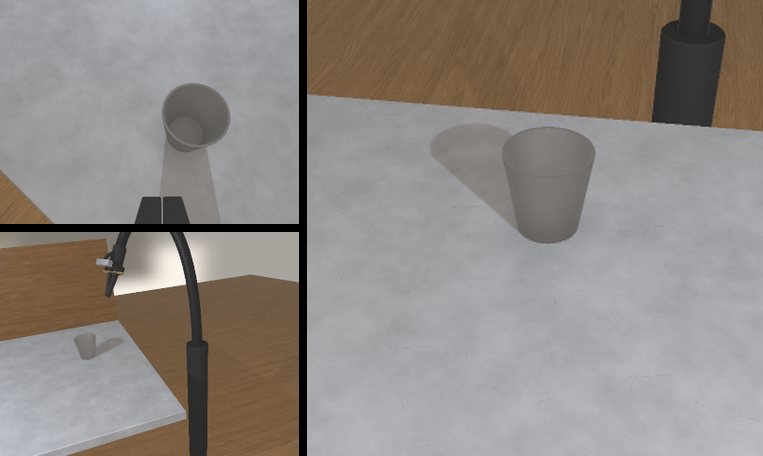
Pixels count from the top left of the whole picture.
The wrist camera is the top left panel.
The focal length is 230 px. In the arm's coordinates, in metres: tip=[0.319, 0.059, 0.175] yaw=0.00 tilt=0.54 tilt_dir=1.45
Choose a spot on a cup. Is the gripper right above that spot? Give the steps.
Cup: pixel (194, 117)
Going straight down, the gripper lands at: (150, 208)
Gap right in the image ≈ 0.071 m
Gap up in the image ≈ 0.137 m
Image right, in the arm's axes = (cos(yaw), sin(yaw)) = (cos(0.00), sin(0.00)) = (1.000, 0.000)
Image up, in the arm's axes = (-sin(yaw), cos(yaw)) = (0.000, 1.000)
Move = gap right × image right + gap up × image up = 0.071 × (1.000, 0.000) + 0.137 × (0.000, 1.000) = (0.071, 0.137) m
Goal = tip + move = (0.319, 0.059) + (0.071, 0.137) = (0.390, 0.196) m
Distance to move = √(0.071² + 0.137²) = 0.154 m
Lined up (within 0.02 m)? 0.154 ≥ 0.02, so no
